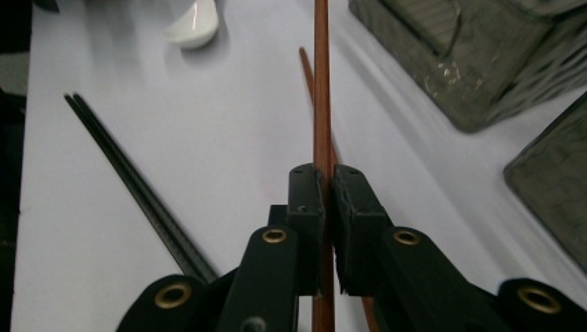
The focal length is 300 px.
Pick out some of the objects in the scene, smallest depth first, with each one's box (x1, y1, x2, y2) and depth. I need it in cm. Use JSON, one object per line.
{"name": "gray plastic basket", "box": [504, 93, 587, 273], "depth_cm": 13.3}
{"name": "gray plastic basket", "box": [349, 0, 587, 131], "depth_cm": 14.2}
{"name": "white ceramic spoon", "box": [163, 0, 219, 48], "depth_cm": 24.5}

